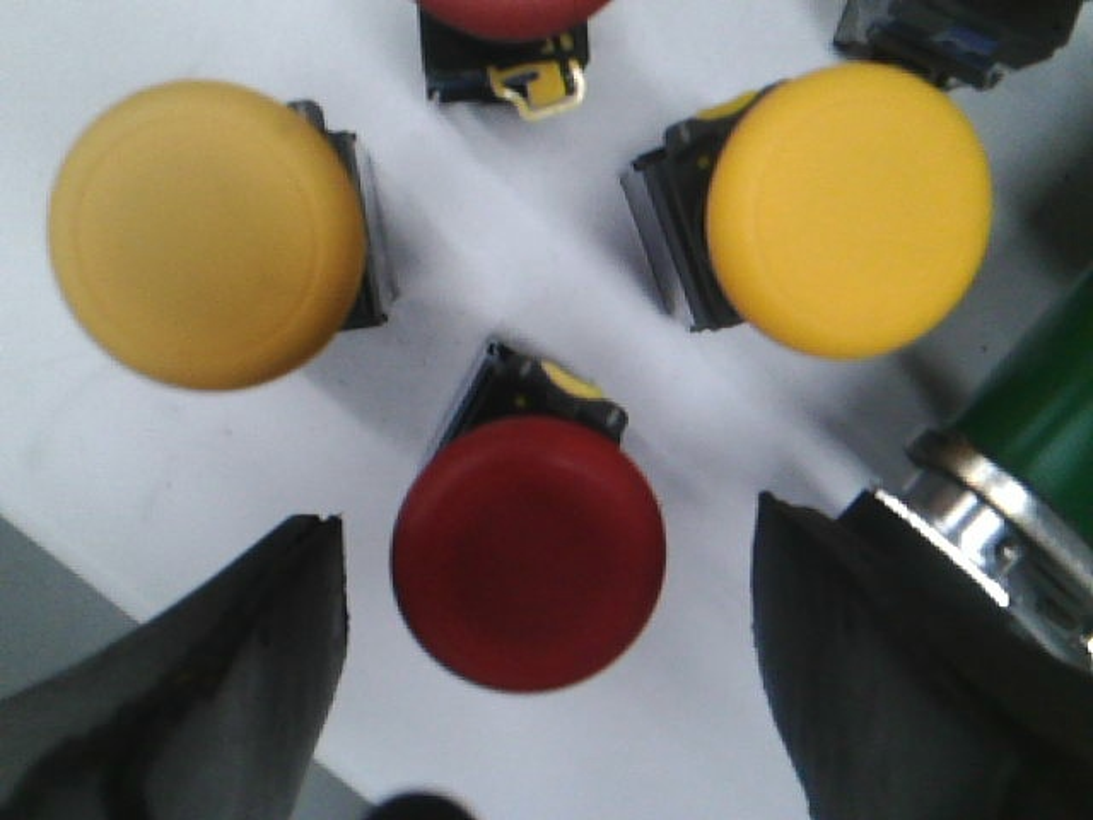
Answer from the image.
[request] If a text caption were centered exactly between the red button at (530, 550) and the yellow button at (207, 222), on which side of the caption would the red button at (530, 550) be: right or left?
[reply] Right.
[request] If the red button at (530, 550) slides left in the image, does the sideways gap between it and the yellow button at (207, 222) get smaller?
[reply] Yes.
